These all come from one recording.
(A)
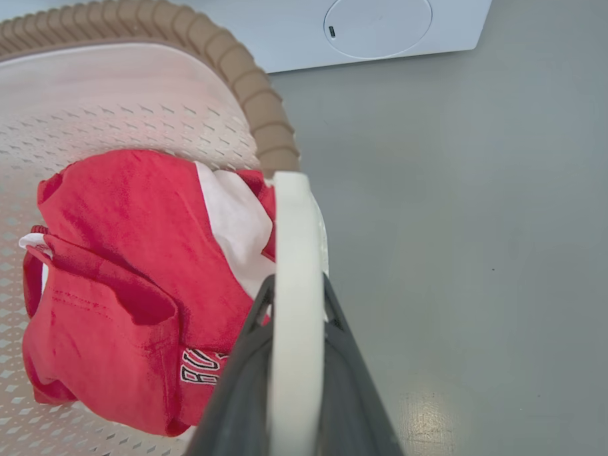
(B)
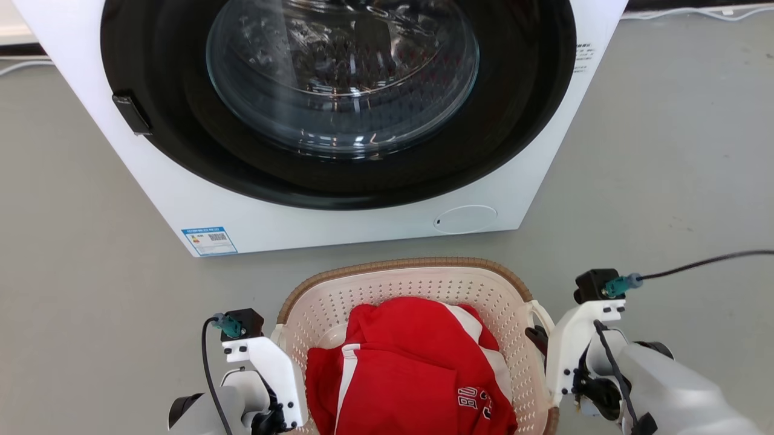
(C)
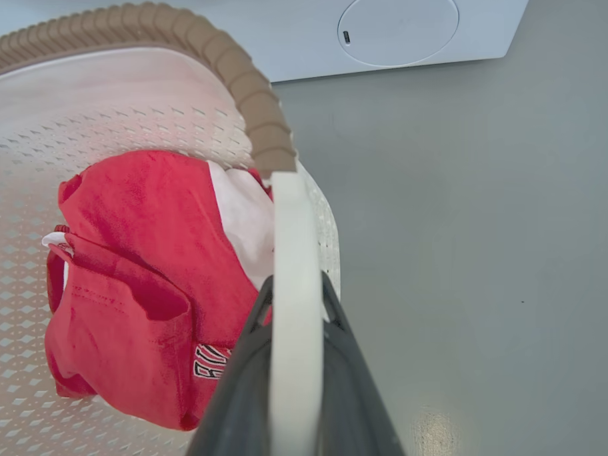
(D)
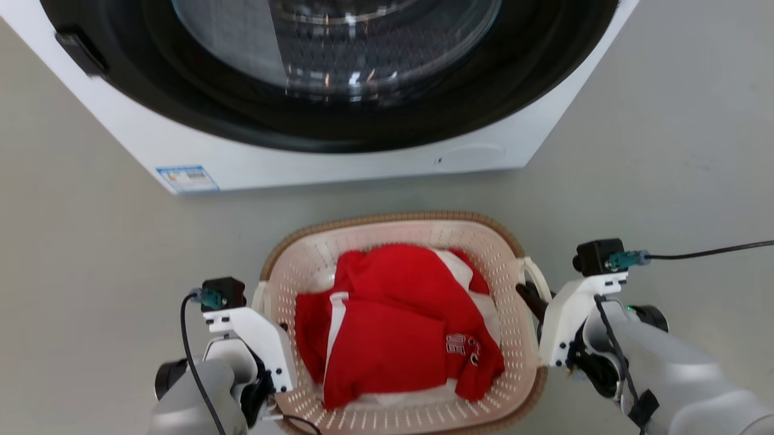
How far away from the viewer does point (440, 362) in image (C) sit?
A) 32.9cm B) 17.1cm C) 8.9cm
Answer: A
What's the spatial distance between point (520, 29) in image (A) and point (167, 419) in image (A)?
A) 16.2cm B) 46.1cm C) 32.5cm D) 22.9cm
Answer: B
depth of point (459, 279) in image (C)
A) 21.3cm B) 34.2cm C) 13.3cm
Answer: B
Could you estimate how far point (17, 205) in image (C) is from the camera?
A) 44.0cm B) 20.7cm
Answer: B
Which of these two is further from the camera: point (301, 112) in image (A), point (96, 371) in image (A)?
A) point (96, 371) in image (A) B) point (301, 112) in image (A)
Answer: B
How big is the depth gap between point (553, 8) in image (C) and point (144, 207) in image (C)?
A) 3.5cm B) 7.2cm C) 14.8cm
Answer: C
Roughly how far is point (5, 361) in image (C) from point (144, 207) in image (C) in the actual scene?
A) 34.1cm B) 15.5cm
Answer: B
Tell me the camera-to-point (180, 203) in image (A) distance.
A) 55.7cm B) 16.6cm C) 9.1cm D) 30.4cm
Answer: B
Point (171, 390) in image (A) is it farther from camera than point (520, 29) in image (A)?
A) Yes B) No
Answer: B
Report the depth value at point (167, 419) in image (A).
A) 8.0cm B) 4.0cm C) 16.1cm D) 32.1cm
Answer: C
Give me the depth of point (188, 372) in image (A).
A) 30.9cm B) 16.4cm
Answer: B
